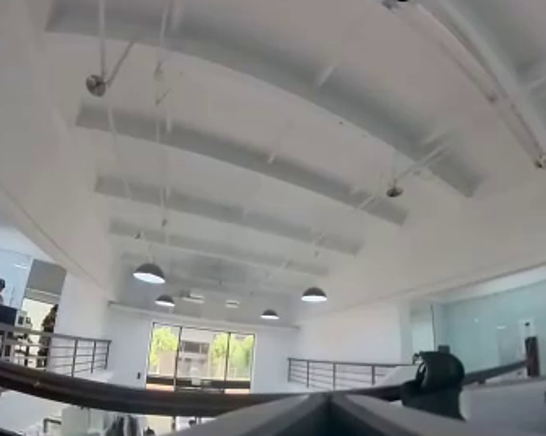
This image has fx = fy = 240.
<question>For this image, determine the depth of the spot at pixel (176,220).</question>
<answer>470 cm.</answer>
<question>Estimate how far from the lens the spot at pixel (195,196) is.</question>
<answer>442 cm.</answer>
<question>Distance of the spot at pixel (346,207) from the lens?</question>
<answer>423 cm.</answer>
